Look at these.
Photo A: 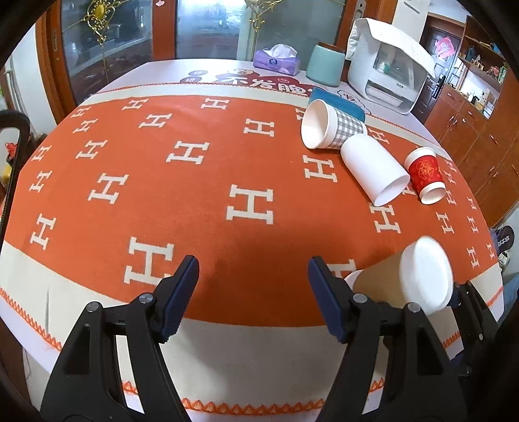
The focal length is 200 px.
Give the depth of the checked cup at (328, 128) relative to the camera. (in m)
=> approx. 0.239 m
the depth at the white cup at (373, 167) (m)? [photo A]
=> approx. 0.214 m
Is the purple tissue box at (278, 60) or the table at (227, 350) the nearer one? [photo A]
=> the table
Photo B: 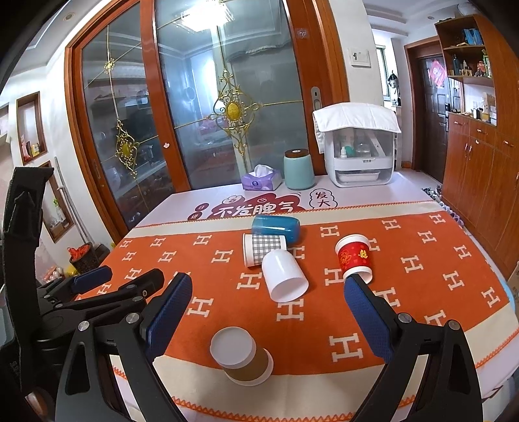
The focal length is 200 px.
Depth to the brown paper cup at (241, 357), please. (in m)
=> approx. 0.194 m
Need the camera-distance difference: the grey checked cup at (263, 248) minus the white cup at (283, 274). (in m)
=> approx. 0.078 m
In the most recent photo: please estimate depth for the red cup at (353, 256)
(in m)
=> approx. 0.337 m
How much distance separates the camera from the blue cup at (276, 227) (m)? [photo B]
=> approx. 0.468 m
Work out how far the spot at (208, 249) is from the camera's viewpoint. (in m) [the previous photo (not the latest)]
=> approx. 0.176 m
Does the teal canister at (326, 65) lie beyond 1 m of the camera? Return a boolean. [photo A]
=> false
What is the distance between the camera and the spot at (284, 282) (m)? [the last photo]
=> approx. 0.324 m
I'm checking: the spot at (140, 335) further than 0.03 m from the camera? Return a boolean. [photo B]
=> true
